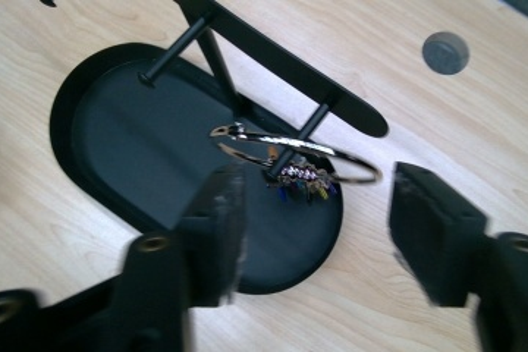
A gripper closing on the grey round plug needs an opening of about 1.9 in.
